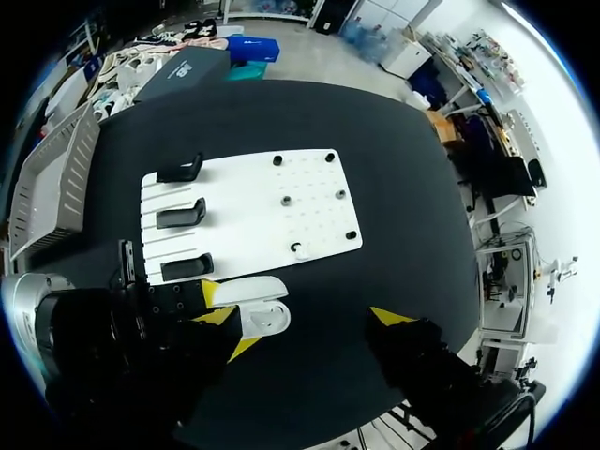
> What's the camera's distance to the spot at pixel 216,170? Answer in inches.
9.2 inches
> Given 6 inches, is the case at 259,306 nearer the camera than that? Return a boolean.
true
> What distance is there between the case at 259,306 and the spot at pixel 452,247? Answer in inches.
17.2 inches
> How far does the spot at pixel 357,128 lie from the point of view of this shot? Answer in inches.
12.9 inches
